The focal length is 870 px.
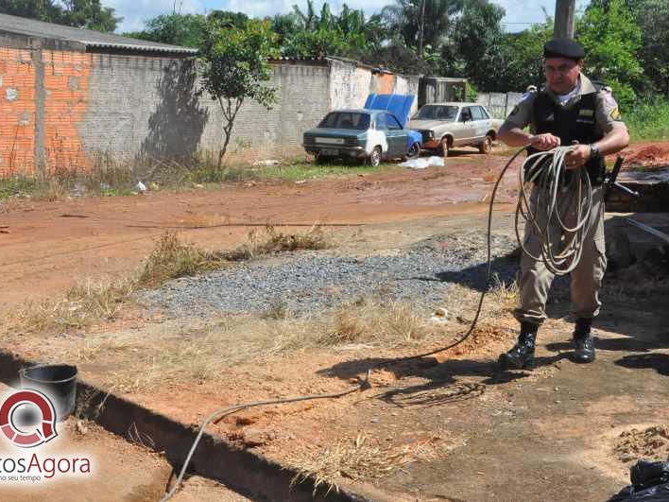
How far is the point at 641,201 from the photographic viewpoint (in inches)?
363

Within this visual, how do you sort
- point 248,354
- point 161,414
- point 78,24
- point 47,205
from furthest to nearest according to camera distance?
point 78,24, point 47,205, point 248,354, point 161,414

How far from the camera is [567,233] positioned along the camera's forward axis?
5.37 metres

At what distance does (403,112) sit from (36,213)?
17.0m

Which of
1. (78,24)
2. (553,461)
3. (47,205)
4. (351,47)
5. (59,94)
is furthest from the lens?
(78,24)

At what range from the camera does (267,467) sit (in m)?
4.24

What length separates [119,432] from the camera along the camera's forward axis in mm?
5106

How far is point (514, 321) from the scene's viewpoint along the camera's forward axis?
263 inches

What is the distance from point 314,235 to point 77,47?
10267 mm

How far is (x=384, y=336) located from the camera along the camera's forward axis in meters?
6.28

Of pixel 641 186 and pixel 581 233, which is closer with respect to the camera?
pixel 581 233

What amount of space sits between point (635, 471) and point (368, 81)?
26825mm

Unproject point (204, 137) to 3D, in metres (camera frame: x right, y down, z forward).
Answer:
(-3.20, -2.80, 21.39)

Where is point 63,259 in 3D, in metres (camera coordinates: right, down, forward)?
(-3.11, 0.10, 9.94)

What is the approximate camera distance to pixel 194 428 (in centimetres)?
468

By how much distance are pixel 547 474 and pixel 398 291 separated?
3666 millimetres

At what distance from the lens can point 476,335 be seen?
20.5 feet

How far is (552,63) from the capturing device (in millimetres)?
5266

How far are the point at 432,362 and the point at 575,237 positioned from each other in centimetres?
122

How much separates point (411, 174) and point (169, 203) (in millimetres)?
7790

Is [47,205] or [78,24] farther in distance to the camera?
[78,24]

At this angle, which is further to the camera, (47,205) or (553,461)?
(47,205)

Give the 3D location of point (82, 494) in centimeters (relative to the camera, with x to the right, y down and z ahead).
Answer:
(-127, 123, 436)
